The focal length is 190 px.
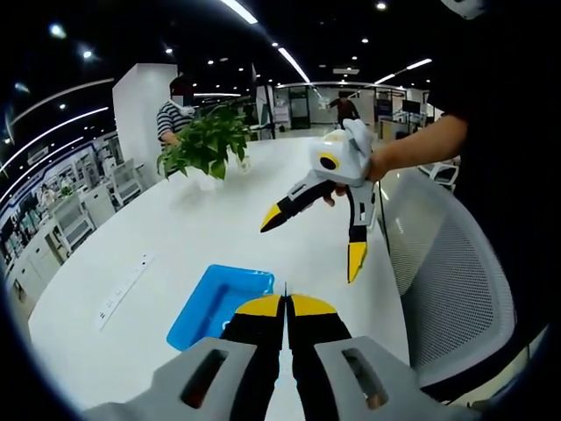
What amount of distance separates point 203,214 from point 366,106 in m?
6.34

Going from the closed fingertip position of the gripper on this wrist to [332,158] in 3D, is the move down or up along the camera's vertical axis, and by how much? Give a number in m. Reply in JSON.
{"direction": "up", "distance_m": 0.124}

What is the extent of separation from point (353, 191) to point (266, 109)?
1941 mm

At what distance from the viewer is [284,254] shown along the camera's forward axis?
0.39 metres

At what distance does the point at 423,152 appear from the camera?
230 mm

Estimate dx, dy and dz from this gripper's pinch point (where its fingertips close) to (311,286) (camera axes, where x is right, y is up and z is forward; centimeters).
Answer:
(4.6, -7.6, 19.6)

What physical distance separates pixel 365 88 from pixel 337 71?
1186 millimetres

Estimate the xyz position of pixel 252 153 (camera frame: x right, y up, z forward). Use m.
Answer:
(-0.230, 0.421, 1.299)

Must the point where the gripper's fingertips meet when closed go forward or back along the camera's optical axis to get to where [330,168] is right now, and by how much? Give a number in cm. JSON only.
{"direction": "forward", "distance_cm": 11.5}

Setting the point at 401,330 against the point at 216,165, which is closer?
the point at 401,330

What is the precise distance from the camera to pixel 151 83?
198.3 centimetres

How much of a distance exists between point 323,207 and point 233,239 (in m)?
0.28

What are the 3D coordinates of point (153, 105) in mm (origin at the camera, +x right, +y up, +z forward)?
(-2249, 1822, 2203)

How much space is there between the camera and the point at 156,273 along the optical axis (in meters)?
0.35

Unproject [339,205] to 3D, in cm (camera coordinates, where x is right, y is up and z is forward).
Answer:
(16.7, 1.7, 54.3)

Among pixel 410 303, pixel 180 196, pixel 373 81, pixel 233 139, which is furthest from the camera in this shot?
pixel 373 81

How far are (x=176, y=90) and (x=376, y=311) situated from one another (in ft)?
5.97

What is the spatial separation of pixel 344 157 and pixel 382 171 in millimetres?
95

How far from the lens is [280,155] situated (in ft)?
3.75

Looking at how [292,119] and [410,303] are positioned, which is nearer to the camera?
[410,303]

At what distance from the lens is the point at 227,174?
916mm

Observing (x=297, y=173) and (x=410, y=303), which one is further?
(x=297, y=173)

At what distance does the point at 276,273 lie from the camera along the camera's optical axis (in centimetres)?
34.7

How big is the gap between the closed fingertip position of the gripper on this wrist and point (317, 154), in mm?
176

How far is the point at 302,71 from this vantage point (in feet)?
14.09

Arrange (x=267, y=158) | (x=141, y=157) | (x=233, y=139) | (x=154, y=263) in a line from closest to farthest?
(x=154, y=263), (x=233, y=139), (x=267, y=158), (x=141, y=157)

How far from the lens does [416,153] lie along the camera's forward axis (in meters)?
0.24
